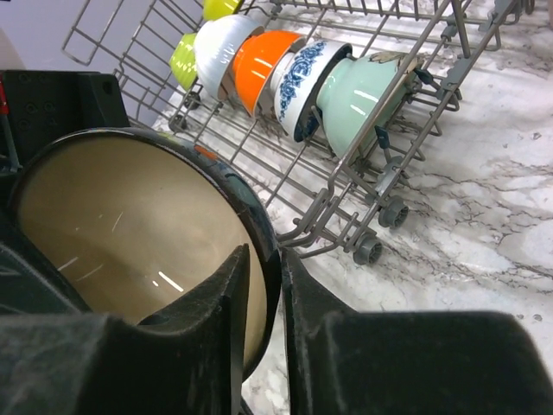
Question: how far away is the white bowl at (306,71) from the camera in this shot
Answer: 33.2cm

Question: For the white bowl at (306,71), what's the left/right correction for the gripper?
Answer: right by 3.4cm

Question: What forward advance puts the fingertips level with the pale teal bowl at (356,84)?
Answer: 18.3cm

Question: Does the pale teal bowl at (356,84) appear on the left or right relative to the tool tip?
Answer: right

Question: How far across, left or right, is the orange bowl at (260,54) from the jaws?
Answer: left by 1.4cm

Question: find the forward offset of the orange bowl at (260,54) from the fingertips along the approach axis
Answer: 31.2cm

